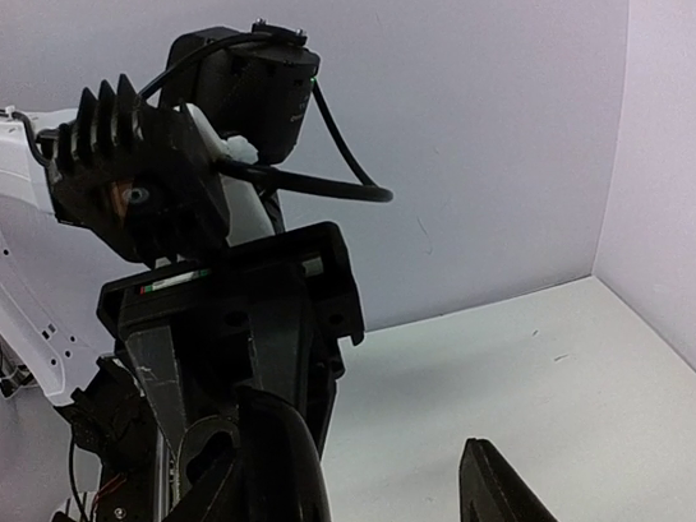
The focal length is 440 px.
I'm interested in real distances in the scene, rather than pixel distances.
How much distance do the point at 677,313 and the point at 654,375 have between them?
0.391 feet

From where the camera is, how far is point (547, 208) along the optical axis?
2.150 feet

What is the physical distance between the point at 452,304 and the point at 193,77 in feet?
1.949

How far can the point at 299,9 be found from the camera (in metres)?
0.435

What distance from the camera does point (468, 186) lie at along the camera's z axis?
1.972 feet

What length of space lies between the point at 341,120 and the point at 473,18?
0.709 feet

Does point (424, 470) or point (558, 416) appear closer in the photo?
point (424, 470)

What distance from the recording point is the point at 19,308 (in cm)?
33.5

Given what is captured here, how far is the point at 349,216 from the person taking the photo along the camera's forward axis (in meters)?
0.582

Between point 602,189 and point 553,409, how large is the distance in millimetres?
395

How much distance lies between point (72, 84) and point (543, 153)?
64.5cm

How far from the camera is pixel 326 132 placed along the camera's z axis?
0.516 m

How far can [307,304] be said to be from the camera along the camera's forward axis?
145 mm

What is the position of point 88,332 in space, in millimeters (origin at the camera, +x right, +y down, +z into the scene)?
(-400, 113, 593)

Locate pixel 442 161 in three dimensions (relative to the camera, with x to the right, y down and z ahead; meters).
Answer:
(0.127, -0.134, 0.572)

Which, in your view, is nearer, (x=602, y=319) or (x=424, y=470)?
(x=424, y=470)

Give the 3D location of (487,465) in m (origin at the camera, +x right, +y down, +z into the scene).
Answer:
(0.028, 0.042, 0.080)

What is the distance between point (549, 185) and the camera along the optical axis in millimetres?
635

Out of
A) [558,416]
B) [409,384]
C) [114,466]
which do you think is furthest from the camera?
[409,384]

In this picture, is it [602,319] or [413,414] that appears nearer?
[413,414]

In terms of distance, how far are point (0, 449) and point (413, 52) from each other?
31.07 inches

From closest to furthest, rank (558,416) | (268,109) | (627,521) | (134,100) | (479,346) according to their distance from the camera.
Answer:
(134,100)
(268,109)
(627,521)
(558,416)
(479,346)

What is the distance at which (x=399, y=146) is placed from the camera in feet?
1.796
